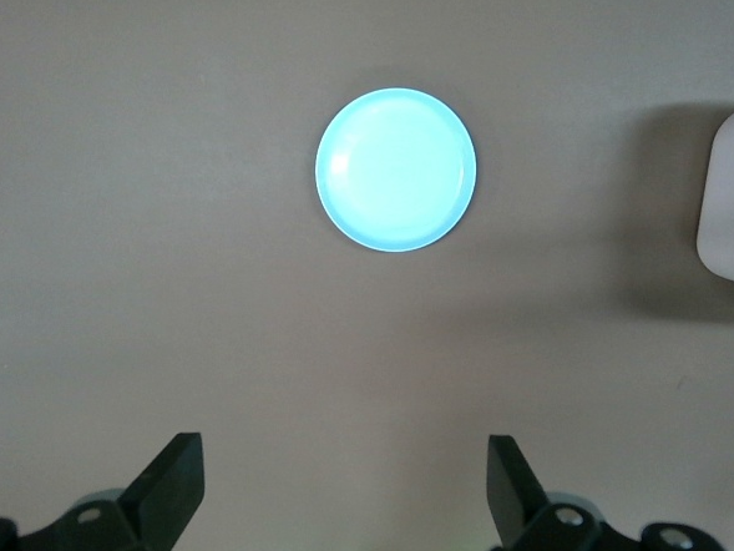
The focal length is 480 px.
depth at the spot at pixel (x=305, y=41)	561 millimetres
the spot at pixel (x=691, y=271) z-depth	577 millimetres
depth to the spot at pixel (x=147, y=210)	604 millimetres
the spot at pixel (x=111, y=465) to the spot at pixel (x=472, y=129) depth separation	101 millimetres
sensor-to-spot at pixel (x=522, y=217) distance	579 millimetres
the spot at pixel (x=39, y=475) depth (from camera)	675 millimetres
